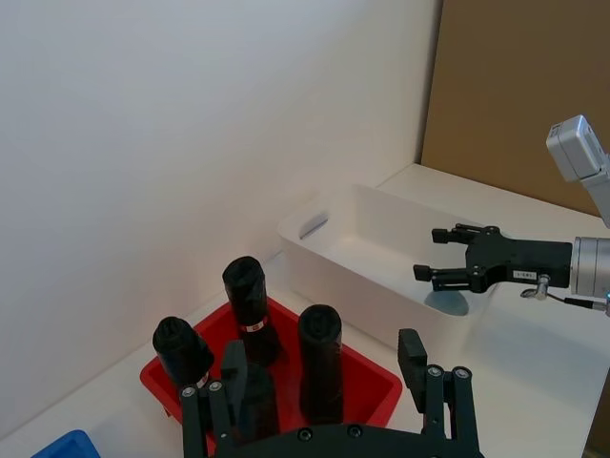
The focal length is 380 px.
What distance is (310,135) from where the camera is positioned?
2.111ft

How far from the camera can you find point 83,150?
0.387m

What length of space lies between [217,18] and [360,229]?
41.2 cm

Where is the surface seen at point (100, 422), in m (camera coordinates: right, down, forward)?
(-0.247, 0.238, 0.445)

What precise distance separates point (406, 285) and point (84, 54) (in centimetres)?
52.2

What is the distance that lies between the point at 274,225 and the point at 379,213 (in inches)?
7.21

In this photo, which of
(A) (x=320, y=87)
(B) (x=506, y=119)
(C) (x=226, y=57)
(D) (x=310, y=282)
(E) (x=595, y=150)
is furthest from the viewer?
(B) (x=506, y=119)

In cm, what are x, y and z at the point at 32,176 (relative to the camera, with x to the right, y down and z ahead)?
(-26.6, -4.6, 36.1)

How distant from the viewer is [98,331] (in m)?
0.474

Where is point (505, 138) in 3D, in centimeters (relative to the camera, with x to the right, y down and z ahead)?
(43.4, -18.5, 81.4)

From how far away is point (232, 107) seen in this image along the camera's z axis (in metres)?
0.504

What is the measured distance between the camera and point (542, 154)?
779mm

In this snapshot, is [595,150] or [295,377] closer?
[595,150]

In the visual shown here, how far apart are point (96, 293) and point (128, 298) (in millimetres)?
44

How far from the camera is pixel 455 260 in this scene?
59.6cm

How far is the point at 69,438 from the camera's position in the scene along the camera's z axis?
0.358 m

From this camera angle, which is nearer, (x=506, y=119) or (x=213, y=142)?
(x=213, y=142)

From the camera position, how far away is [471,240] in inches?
17.47

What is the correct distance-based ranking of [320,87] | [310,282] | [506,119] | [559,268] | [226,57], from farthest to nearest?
[506,119] → [320,87] → [310,282] → [226,57] → [559,268]

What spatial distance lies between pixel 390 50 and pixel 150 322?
64.9 cm

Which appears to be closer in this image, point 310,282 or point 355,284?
point 355,284

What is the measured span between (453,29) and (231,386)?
2.880 ft

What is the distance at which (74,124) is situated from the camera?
1.222 ft
